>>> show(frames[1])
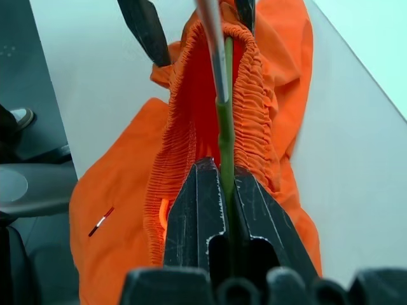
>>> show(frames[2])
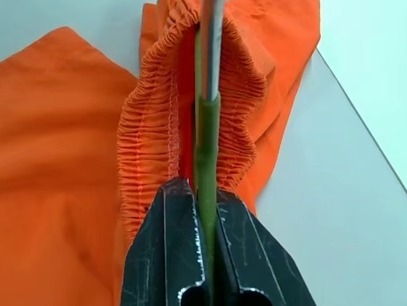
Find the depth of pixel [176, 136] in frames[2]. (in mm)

I'd estimate 111 mm.

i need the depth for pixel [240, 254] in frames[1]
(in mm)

Pixel [240, 254] in frames[1] sits about 62 mm away.

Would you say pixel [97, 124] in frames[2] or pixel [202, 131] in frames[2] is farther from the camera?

It would be pixel [97, 124] in frames[2].

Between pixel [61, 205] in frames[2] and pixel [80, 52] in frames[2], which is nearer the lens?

Pixel [61, 205] in frames[2], it seems.

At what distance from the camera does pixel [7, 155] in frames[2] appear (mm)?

Its depth is about 200 mm.

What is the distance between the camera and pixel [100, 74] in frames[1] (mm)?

I'd say 321 mm.

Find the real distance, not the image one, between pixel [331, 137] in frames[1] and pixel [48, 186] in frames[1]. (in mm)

455 mm

